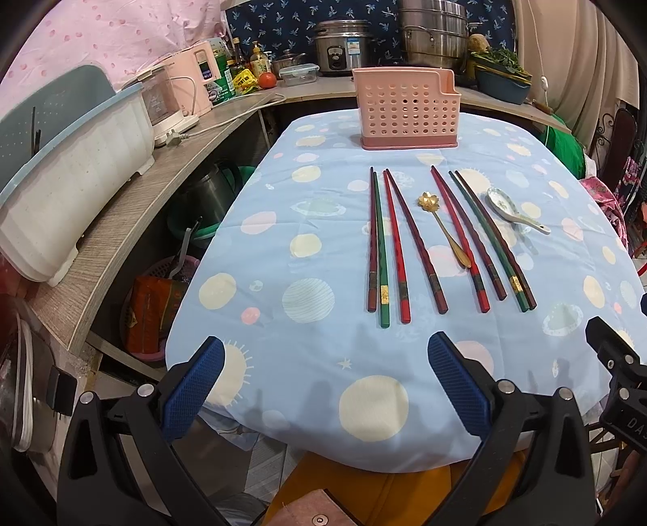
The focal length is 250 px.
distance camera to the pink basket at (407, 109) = 34.4 cm
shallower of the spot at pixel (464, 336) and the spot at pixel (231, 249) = the spot at pixel (464, 336)
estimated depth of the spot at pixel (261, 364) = 19.7 cm
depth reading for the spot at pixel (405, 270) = 23.7 cm
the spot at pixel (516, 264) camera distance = 21.1 cm
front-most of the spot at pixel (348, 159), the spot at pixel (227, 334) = the spot at pixel (227, 334)
